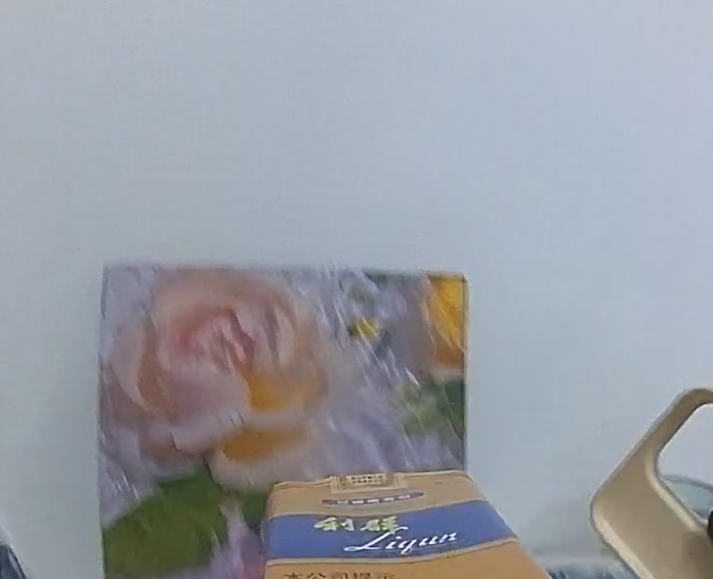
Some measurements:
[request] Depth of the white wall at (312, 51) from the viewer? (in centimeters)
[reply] 54.8 centimeters or so.
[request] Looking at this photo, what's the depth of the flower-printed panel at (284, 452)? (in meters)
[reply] I'd say 0.477 meters.
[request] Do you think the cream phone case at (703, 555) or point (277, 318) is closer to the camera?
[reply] That would be the cream phone case at (703, 555).
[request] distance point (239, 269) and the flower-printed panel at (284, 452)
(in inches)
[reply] Roughly 5.9 inches.
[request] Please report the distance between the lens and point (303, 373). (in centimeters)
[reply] Looks like 49.4 centimeters.
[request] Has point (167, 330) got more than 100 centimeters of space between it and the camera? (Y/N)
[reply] N
